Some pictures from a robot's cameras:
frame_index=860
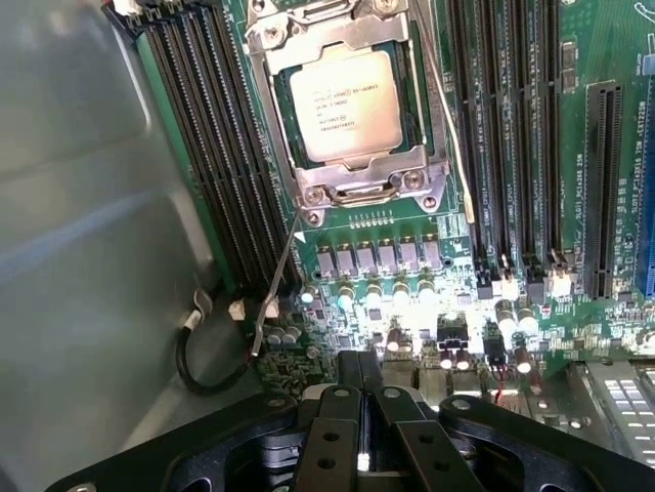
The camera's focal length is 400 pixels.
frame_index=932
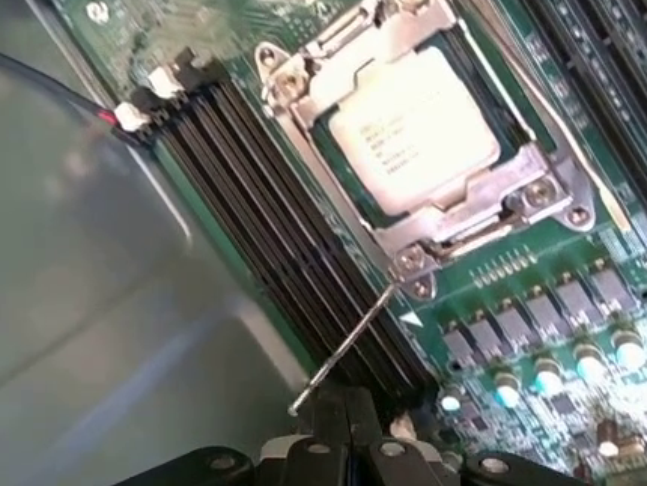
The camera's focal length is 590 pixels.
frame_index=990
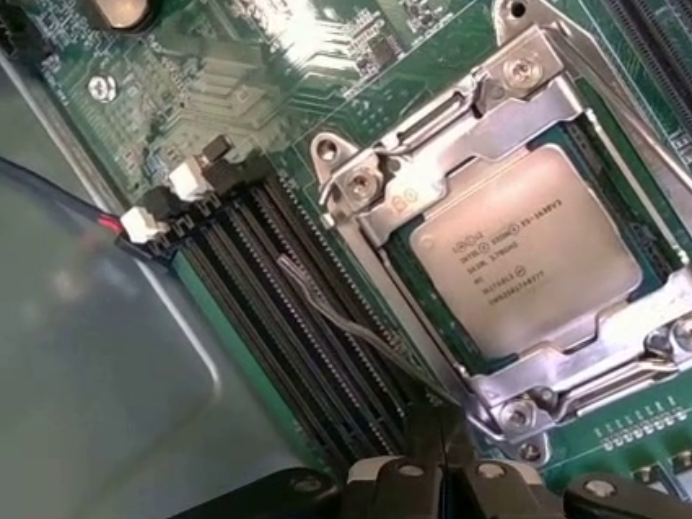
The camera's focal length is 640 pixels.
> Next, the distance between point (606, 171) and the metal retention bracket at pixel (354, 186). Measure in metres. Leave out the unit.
0.059
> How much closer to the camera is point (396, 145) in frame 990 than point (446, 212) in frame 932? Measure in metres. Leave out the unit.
0.036
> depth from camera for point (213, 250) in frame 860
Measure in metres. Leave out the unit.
0.225
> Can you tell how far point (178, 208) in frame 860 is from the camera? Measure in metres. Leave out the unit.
0.210
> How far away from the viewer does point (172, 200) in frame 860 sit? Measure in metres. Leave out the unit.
0.206
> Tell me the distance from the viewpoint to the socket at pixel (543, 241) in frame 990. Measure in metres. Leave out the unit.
0.144
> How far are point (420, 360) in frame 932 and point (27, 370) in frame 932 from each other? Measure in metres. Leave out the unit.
0.134
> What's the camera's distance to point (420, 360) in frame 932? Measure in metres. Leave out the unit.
0.222
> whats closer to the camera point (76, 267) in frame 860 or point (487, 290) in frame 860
point (76, 267) in frame 860
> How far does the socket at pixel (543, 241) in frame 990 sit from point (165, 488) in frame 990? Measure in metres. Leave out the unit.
0.108
